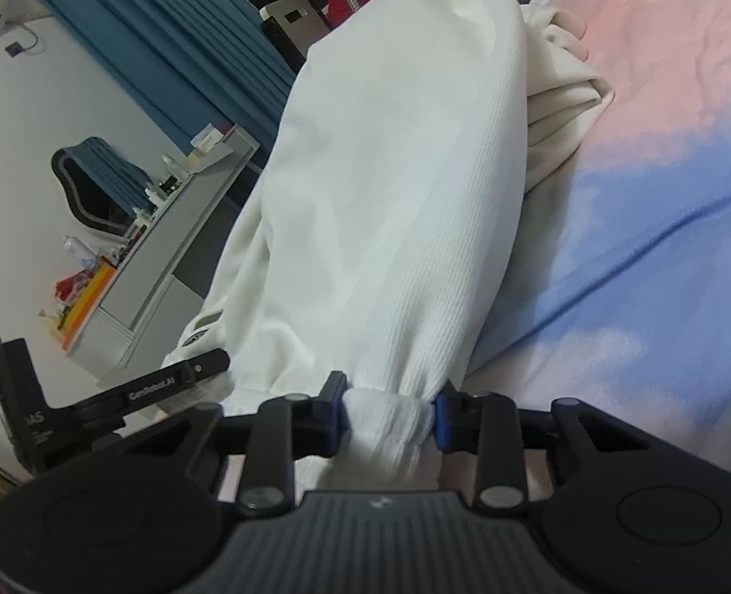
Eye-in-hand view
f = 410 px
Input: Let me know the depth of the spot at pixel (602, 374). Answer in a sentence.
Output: The camera is separated from the spot at pixel (602, 374) by 6.0 inches.
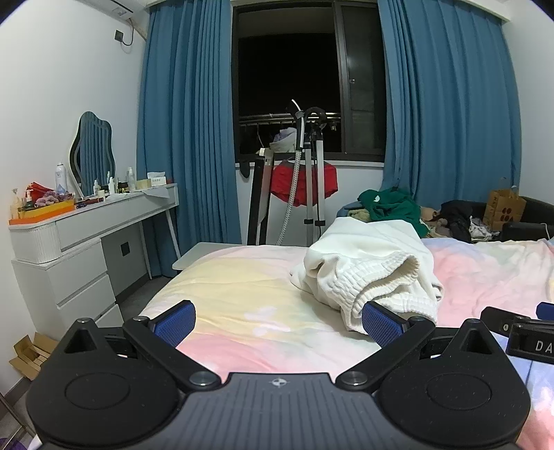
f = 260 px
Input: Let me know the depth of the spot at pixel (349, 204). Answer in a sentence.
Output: The camera is separated from the spot at pixel (349, 204) by 68.5 inches.
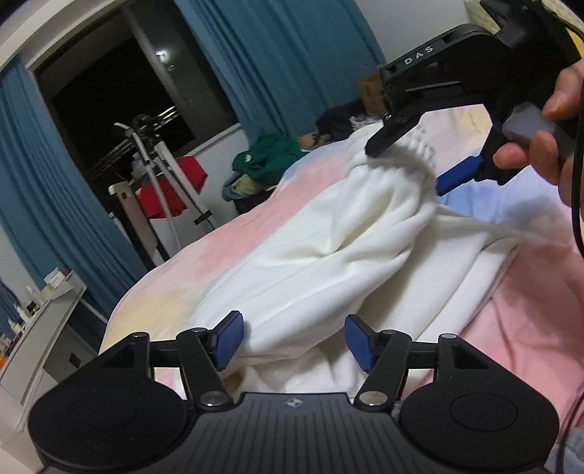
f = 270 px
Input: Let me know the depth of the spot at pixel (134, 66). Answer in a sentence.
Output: The camera is separated from the spot at pixel (134, 66) by 57.8 inches.
